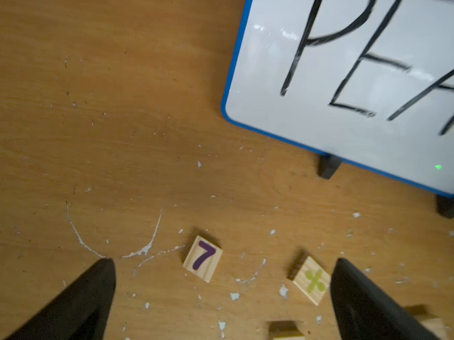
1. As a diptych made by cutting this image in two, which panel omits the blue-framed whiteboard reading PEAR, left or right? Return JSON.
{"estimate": "left"}
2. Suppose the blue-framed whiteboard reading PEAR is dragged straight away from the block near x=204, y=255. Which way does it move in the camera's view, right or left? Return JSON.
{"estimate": "right"}
